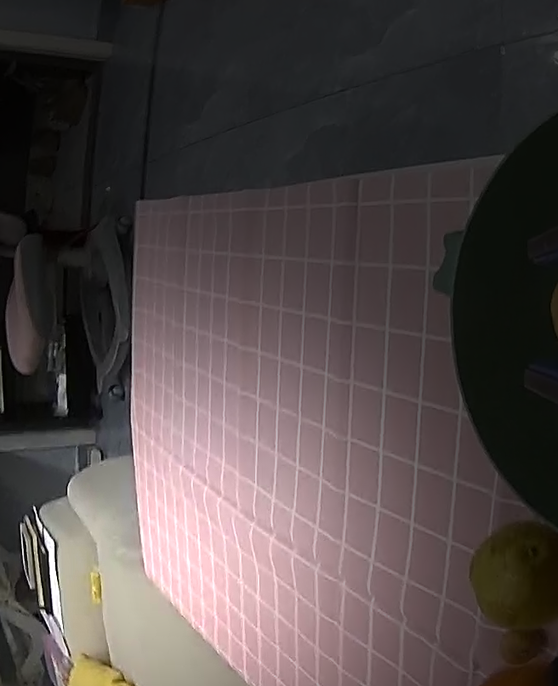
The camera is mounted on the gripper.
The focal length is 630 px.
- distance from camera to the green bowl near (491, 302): 306 millimetres
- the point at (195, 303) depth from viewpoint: 777 millimetres
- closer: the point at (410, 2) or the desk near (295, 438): The desk near (295, 438)
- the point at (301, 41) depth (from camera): 1310 millimetres
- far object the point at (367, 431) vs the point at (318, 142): The point at (318, 142)
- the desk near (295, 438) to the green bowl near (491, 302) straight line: 319 millimetres
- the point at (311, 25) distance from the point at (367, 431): 1085 millimetres
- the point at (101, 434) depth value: 2741 millimetres
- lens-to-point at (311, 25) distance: 1272 millimetres
